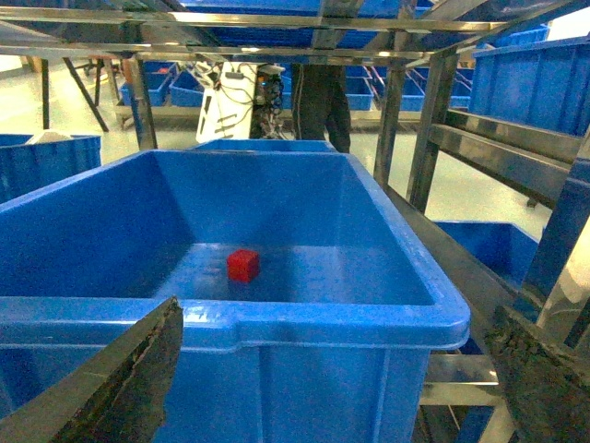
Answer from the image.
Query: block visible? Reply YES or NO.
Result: YES
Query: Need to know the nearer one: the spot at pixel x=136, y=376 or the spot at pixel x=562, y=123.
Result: the spot at pixel x=136, y=376
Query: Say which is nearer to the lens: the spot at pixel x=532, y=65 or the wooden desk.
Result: I can't spot any wooden desk.
